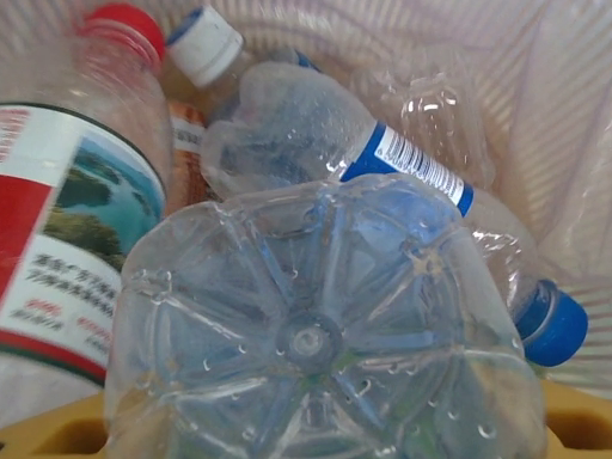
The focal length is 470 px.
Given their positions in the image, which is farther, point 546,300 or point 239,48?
point 239,48

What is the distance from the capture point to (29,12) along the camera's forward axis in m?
0.154

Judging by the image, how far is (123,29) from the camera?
0.174 metres

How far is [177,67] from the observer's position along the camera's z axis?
20.2 centimetres

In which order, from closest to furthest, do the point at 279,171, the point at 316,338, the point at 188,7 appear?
the point at 316,338 → the point at 279,171 → the point at 188,7

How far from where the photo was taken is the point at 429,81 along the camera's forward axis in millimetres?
205

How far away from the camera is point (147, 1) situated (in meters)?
0.182

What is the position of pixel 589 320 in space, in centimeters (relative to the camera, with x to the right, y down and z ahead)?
(11.2, 3.6, 18.0)

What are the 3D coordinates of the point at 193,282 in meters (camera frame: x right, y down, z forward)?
(-0.017, 0.008, 0.073)

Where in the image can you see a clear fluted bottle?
[317, 338]

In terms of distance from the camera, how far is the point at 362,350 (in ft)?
0.211

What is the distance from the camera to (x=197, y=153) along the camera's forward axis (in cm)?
19.5

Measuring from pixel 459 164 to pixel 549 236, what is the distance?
0.051 m

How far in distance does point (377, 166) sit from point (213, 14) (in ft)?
0.337

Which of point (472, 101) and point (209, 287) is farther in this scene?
point (472, 101)

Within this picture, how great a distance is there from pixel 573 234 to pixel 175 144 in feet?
0.541

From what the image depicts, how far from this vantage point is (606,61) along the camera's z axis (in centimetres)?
16.9

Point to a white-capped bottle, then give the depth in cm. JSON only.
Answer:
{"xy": [202, 44], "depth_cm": 19.3}

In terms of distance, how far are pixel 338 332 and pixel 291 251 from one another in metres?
0.017
